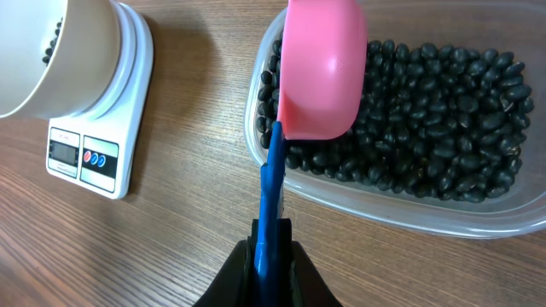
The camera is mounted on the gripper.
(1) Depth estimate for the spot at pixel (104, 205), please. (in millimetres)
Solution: 327
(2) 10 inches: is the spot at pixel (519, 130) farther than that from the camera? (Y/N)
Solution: N
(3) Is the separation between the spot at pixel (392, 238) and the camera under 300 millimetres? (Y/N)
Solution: Y
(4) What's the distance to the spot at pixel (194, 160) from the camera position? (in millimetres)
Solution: 276
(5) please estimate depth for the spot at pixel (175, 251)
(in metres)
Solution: 0.275
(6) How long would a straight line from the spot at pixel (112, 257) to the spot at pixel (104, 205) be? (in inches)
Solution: 2.4
